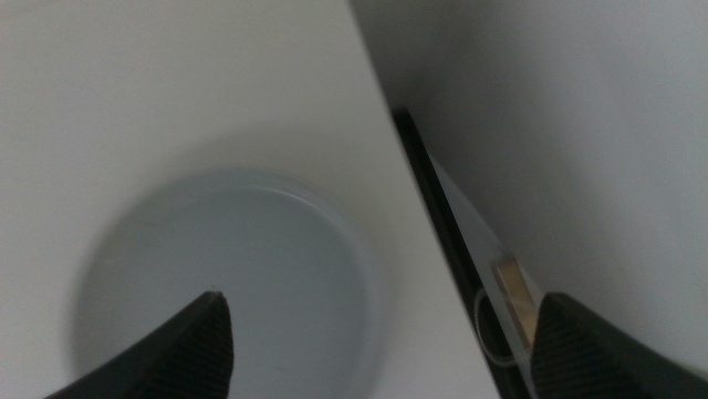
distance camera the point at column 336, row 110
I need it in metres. 0.326m.
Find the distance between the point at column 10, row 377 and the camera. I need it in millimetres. 315mm.
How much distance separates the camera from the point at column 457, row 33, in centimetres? 62.5cm.
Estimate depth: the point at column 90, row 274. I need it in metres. 0.319m.
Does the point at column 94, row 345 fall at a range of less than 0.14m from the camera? No.
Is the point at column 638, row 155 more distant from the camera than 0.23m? Yes.
